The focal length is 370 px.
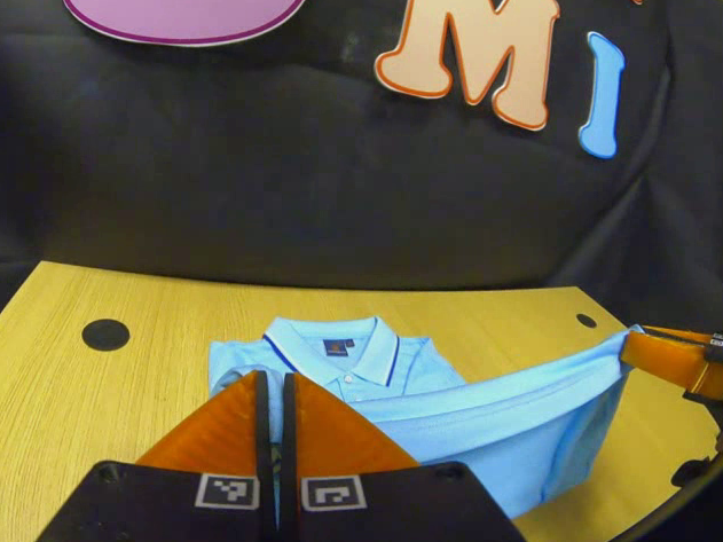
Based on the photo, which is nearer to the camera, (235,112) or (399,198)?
(235,112)

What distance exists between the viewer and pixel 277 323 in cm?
41.8

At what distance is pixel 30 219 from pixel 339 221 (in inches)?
15.47

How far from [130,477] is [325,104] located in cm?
39.4

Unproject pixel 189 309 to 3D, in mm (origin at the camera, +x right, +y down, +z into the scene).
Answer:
(-193, 55, 384)

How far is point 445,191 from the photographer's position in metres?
0.482

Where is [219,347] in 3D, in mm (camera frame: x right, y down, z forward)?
(-142, 94, 351)

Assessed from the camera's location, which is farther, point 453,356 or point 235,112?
point 453,356

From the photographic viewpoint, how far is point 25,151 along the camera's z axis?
0.822 feet

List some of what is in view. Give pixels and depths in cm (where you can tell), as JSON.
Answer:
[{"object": "table", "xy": [64, 402], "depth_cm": 21.0}, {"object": "shirt", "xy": [465, 414]}]

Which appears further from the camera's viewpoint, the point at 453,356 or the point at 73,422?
the point at 453,356

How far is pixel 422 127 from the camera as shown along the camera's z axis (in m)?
0.413

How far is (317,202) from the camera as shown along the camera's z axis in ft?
1.403

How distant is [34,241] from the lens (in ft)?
1.041

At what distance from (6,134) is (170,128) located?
0.201 meters

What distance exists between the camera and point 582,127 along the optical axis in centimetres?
50.0

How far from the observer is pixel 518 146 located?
48.0 cm

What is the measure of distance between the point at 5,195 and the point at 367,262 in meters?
0.485
